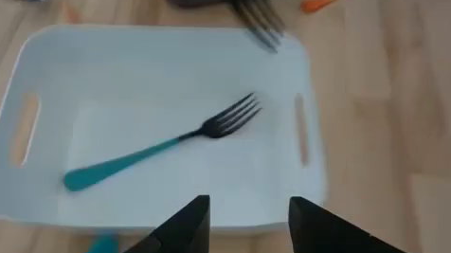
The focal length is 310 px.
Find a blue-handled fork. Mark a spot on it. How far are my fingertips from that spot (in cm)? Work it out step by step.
Where the fingertips would meet: at (254, 213), depth: about 11.0 cm
Blue-handled fork: at (225, 123), depth: about 27.4 cm
Ahead = object depth - fingertip depth = 27.4 - 11.0 = 16.4 cm
Right of the fingertips: about -1.1 cm
Down from the fingertips: about -5.1 cm
Distance = sqrt(ahead^2 + right^2 + down^2) = sqrt(16.4^2 + (-1.1)^2 + (-5.1)^2) = 17.2 cm
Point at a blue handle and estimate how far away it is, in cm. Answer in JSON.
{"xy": [86, 176], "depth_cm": 24.4}
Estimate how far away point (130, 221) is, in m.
0.237
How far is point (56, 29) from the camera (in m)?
0.212
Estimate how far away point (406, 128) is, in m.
0.290
